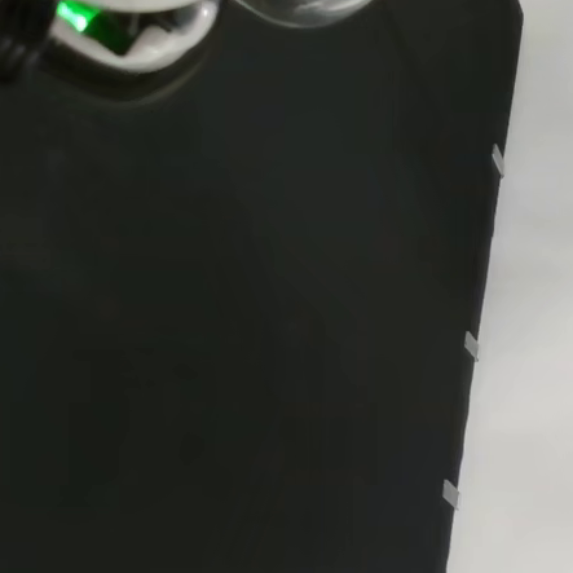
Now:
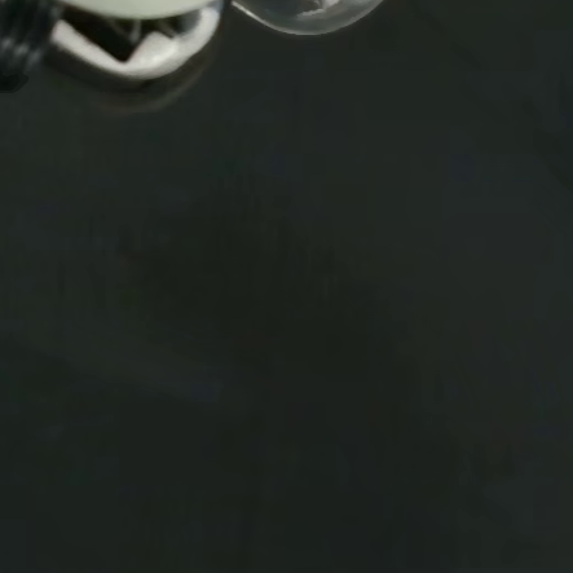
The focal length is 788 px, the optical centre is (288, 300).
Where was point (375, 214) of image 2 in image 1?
[289, 176]
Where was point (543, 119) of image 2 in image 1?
[442, 129]
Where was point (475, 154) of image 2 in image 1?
[382, 144]
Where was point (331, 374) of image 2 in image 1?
[215, 319]
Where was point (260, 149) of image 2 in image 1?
[209, 81]
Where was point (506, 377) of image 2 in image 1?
[351, 356]
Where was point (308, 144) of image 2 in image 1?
[251, 89]
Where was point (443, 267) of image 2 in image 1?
[329, 242]
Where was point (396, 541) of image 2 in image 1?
[228, 483]
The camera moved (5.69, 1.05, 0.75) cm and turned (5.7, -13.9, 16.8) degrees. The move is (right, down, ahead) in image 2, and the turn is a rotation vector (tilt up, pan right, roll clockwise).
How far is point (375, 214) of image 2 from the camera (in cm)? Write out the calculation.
In image 1: (289, 176)
Lens distortion: small
With the camera's turn undone = (289, 176) rotated by (-5.7, 13.9, -16.8) degrees = (455, 229)
Shift in x = 455 - 375 = 80 px
Pixels from centre = 455 - 288 = 167 px
Depth = (focal length × move right - pixels from centre × move ahead) / shift = (788 × 5.69 - 167 × 0.75) / 80 = (4483.72 - 125.25) / 80 = 4358.47 / 80 = 54.5 cm
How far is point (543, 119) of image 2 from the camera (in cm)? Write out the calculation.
In image 1: (442, 129)
Lens distortion: small
With the camera's turn undone = (442, 129) rotated by (-5.7, 13.9, -16.8) degrees = (597, 132)
Shift in x = 597 - 543 = 54 px
Pixels from centre = 597 - 288 = 309 px
Depth = (focal length × move right - pixels from centre × move ahead) / shift = (788 × 5.69 - 309 × 0.75) / 54 = (4483.72 - 231.75) / 54 = 4251.97 / 54 = 78.7 cm
